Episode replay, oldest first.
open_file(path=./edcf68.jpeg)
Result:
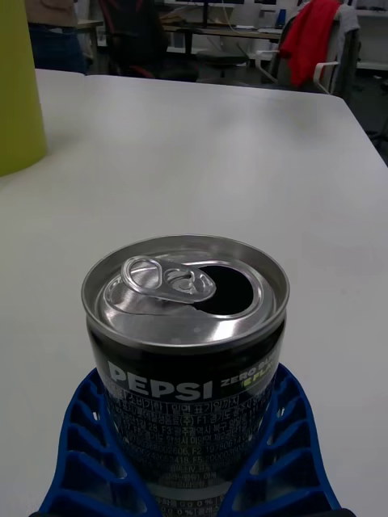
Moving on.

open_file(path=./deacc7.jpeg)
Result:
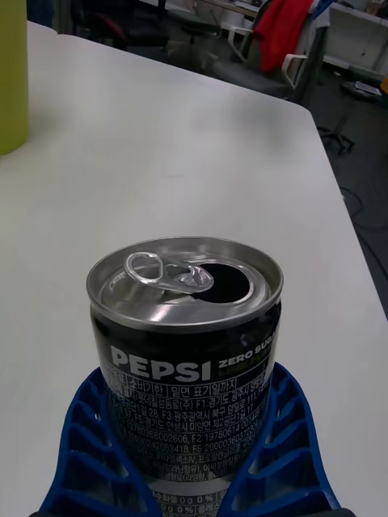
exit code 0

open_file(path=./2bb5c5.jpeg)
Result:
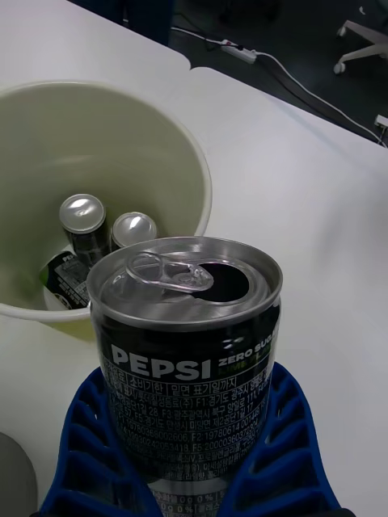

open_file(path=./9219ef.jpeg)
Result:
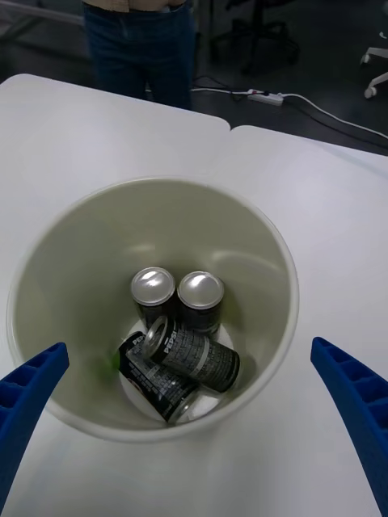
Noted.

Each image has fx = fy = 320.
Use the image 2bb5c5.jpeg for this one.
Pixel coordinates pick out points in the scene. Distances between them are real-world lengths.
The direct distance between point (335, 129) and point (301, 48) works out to 6.3 ft.
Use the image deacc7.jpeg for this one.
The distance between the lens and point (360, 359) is 0.9 ft.
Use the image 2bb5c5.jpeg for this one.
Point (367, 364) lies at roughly 1.5 ft from the camera.
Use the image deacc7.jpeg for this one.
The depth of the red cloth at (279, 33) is 7.2 ft.
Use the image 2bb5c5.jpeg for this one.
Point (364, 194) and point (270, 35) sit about 6.9 ft from each other.
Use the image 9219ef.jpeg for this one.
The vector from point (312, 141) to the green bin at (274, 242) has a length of 1.6 ft.
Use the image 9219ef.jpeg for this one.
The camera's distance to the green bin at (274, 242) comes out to 0.8 ft.
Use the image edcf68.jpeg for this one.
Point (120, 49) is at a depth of 7.1 ft.
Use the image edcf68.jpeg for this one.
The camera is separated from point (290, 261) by 0.8 ft.
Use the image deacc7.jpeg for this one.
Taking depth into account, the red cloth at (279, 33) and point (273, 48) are 0.3 ft apart.
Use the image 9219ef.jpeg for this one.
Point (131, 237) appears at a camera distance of 1.1 ft.
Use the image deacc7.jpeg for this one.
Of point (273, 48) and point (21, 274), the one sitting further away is point (273, 48).
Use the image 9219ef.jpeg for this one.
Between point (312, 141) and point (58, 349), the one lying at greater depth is point (312, 141).
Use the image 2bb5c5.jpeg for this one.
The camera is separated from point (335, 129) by 2.1 ft.
